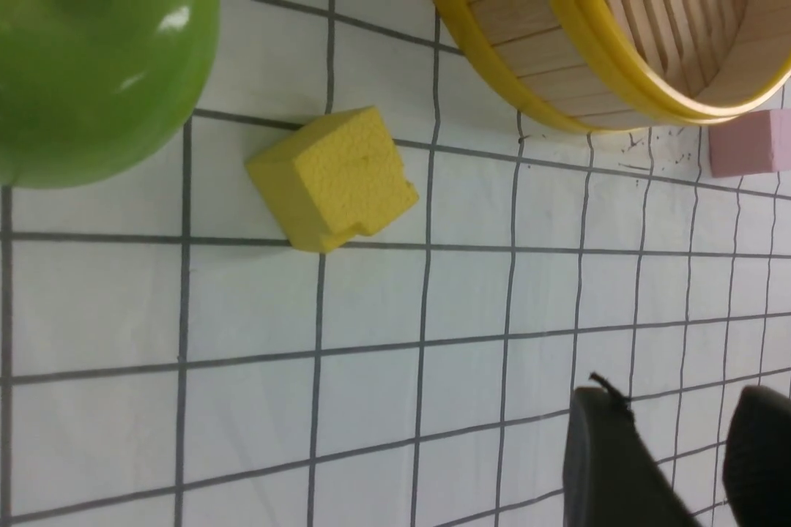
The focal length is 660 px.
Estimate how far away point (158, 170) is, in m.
0.201
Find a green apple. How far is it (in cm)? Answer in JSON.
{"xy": [78, 74], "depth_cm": 12.9}
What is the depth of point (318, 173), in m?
0.195
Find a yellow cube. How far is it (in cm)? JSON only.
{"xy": [338, 191], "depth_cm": 19.9}
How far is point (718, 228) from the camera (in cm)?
42.7
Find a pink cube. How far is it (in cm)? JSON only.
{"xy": [754, 141], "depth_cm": 37.7}
